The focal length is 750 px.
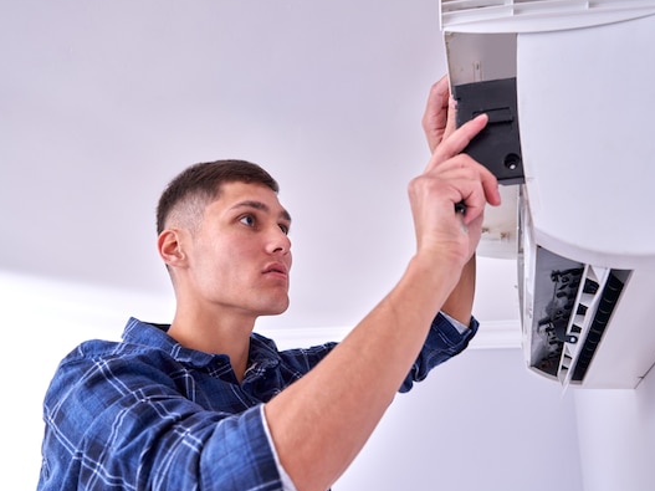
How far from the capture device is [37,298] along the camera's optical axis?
8.46ft

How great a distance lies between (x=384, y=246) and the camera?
2073mm

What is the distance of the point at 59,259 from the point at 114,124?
2.64 ft

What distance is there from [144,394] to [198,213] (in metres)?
0.50

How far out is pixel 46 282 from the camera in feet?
7.94

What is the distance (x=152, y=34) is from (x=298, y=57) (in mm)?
257

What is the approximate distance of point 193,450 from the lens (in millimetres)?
652

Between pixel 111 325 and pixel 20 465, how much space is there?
2.03 ft

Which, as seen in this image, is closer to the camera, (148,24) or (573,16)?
(573,16)

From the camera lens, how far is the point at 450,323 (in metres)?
1.07

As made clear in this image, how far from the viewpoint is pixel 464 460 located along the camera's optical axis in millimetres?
2549

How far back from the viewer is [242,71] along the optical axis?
138 centimetres

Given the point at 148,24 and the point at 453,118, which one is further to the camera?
the point at 148,24

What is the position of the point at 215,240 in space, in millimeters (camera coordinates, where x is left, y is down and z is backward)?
(172, -8, -1146)

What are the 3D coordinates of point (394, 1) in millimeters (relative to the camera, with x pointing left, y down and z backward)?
(-108, -390, -1193)

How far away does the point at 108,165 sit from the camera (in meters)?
1.70

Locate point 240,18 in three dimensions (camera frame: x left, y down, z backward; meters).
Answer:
(0.15, -0.38, -1.24)

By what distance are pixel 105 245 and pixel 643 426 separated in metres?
1.45

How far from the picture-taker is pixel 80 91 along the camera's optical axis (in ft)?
4.74

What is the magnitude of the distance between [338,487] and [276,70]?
5.74ft

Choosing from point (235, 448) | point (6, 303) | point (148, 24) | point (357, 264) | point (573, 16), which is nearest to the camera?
point (235, 448)

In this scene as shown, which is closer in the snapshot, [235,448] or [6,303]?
[235,448]

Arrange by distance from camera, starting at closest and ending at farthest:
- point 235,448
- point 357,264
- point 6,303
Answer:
point 235,448
point 357,264
point 6,303
